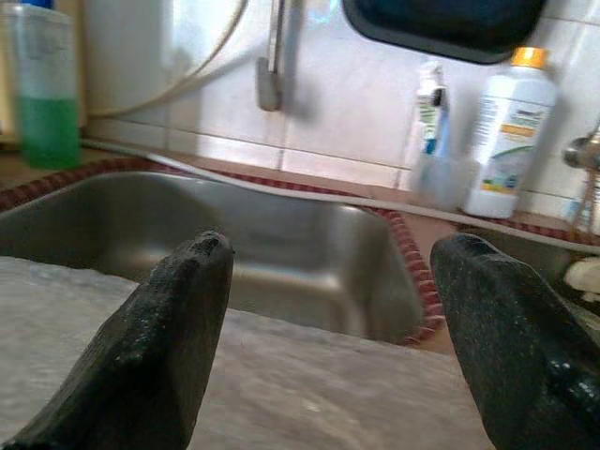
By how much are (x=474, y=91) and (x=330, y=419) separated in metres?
0.543

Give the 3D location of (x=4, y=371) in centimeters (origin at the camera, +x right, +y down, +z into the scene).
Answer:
(-12.3, 6.3, 15.6)

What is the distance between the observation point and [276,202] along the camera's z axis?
1.787 feet

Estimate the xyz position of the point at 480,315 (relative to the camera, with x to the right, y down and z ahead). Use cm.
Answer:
(3.7, 2.0, 7.7)

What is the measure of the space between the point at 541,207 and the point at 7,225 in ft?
2.335

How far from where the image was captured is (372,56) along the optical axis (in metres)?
0.555

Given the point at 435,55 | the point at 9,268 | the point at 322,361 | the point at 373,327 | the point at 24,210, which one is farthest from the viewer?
the point at 435,55

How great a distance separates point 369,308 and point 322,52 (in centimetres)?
37.0

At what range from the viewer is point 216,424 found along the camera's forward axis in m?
0.149

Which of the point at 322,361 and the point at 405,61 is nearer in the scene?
the point at 322,361

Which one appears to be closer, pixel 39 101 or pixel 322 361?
pixel 322 361

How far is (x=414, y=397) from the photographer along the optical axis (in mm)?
182

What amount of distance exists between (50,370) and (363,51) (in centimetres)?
53.9

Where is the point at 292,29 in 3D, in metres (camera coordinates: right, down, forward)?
(-0.013, -0.274, 0.544)

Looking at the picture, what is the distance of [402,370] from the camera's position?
7.83 inches

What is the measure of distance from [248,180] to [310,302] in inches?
7.78

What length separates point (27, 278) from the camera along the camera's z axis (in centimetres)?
21.3

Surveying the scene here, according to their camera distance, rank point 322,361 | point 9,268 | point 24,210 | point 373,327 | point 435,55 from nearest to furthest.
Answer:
point 322,361 → point 9,268 → point 24,210 → point 373,327 → point 435,55

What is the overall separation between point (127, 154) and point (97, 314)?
41.4cm

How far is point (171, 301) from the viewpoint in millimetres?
66

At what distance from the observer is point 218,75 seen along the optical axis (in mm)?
575

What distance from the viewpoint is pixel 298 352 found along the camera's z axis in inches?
7.63

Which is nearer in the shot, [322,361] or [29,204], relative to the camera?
[322,361]
